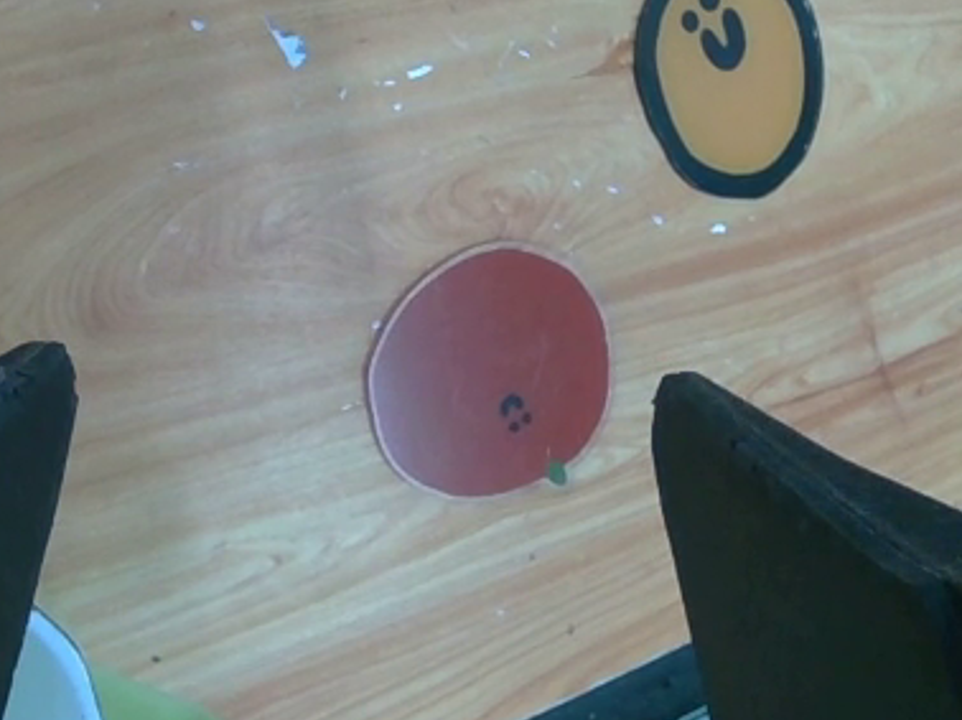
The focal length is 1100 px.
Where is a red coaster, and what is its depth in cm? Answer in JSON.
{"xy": [492, 347], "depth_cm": 34.9}
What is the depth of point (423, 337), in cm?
34.0
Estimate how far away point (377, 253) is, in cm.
33.5
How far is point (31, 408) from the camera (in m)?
0.130
